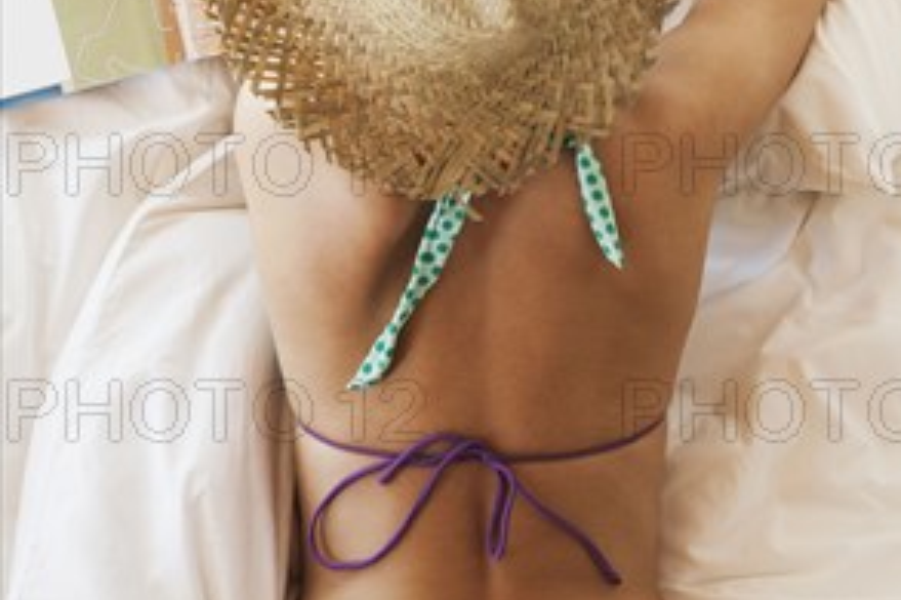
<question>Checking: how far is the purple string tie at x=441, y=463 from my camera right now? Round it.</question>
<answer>200 centimeters</answer>
